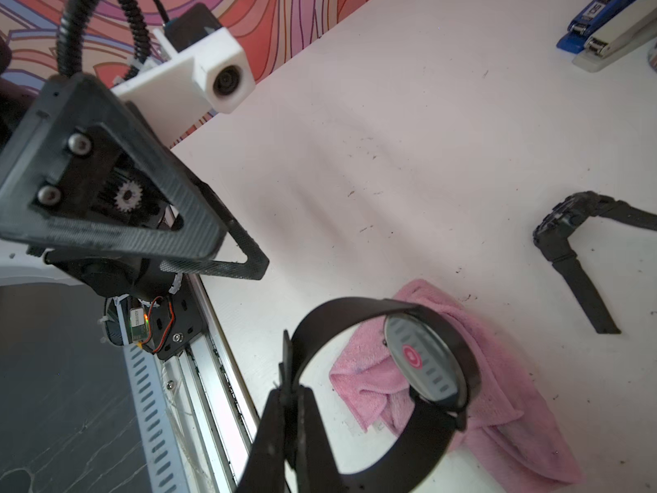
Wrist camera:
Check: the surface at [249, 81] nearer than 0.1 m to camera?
no
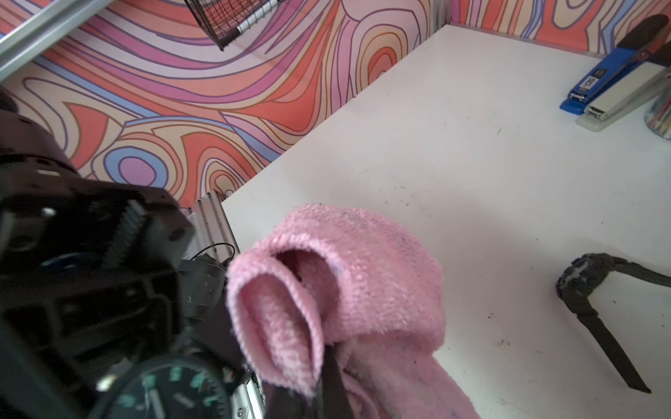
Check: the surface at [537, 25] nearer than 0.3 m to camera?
no
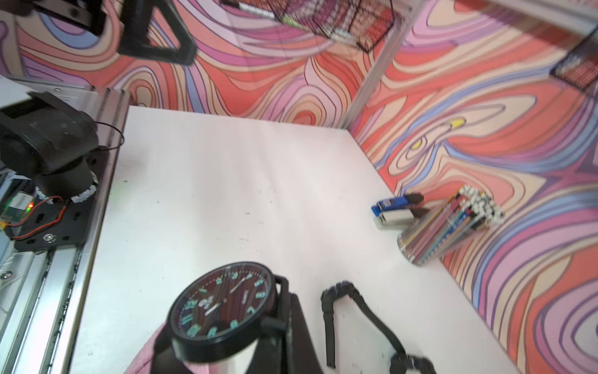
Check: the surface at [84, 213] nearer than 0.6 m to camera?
yes
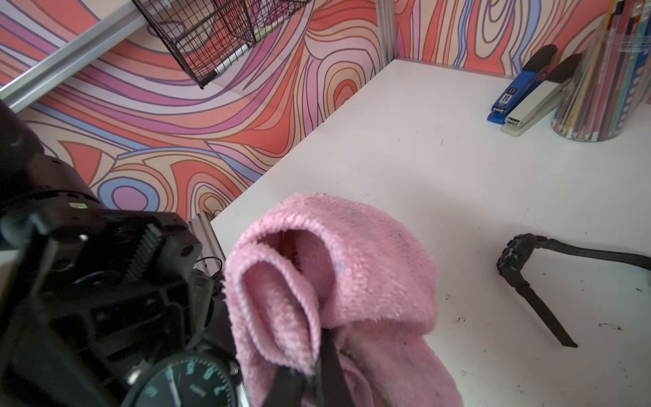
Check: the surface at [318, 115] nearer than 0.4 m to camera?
no
